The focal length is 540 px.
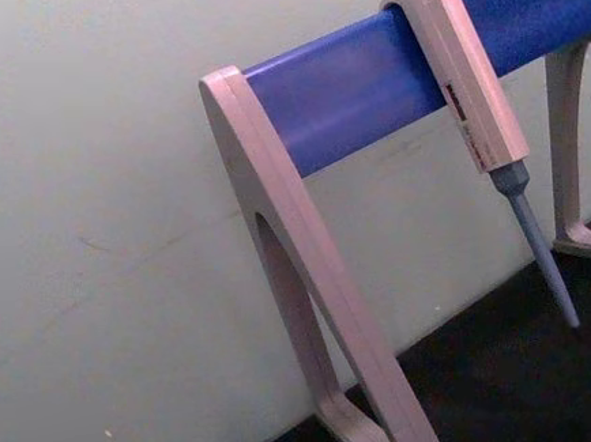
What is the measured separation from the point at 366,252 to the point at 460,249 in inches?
3.47

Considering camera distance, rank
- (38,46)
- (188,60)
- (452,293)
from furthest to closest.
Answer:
(452,293) > (188,60) > (38,46)

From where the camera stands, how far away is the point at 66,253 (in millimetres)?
363

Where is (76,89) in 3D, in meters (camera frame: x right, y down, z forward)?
(-0.142, -0.086, 0.341)

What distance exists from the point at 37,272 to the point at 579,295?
34.2 centimetres

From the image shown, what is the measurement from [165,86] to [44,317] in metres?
0.180

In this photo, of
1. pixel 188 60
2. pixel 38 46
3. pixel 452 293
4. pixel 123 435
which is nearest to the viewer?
pixel 38 46

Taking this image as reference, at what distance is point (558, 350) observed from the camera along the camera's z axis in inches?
11.33

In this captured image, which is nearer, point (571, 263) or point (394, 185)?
point (571, 263)

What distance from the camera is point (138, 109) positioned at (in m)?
0.357

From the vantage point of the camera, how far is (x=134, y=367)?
0.399 meters

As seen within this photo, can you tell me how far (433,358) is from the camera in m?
0.329

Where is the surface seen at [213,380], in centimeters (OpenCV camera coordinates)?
(-6.4, 12.4, 42.2)

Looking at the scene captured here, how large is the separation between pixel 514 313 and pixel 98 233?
0.901ft

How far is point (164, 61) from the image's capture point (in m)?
0.355

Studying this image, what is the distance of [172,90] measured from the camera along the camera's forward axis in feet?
1.184

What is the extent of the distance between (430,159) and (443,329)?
0.150 meters

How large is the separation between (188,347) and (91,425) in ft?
0.295

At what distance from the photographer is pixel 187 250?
1.281ft

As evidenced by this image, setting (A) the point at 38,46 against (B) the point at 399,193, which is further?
(B) the point at 399,193

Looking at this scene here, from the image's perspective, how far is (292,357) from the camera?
1.446 ft

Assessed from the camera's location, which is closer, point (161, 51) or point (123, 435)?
point (161, 51)

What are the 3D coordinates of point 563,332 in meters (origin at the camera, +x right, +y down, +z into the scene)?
(0.145, 0.061, 0.297)
